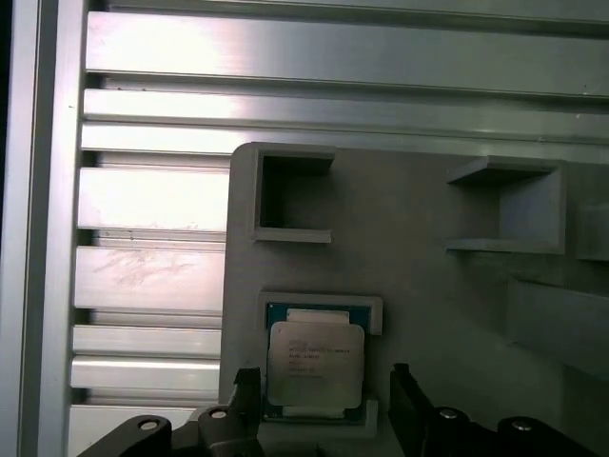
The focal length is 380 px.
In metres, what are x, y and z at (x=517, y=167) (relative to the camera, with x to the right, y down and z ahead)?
(0.087, -0.026, 0.151)

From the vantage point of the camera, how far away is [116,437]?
9.6 cm

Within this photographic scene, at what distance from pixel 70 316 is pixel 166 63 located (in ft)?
0.451

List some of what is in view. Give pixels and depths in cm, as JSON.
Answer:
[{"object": "fixture plate", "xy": [418, 286], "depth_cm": 18.6}, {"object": "cpu", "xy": [314, 366], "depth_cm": 16.9}]

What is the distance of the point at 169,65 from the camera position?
192 mm

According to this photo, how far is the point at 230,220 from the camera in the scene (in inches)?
7.30

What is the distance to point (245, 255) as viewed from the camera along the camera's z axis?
0.184m

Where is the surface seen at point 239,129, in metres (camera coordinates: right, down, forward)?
(-0.032, -0.052, 0.193)

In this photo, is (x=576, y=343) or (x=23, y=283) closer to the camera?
(x=576, y=343)

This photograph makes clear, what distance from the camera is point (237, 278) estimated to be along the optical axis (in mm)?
183

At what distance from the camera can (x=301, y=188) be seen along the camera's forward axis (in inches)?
7.30

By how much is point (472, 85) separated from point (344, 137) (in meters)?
0.073

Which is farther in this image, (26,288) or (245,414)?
(26,288)

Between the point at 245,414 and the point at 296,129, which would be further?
the point at 296,129

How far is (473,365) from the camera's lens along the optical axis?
18.7 cm

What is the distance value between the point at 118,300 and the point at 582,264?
0.236m

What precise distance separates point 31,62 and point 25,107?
23 millimetres

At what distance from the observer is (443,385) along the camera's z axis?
7.34 inches
